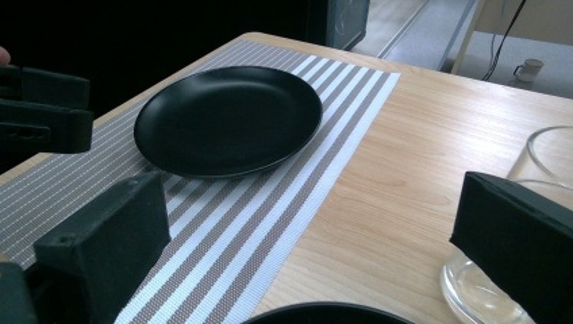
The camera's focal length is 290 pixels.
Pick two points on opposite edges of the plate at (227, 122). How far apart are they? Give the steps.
True size ≈ 20.7 cm
Edge pixels: (136, 145), (320, 99)
Apparent size = √((320 - 136)² + (145 - 99)²) = 190 px
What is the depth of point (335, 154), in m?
0.319
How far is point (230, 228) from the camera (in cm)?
25.8
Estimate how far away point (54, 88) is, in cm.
21.8
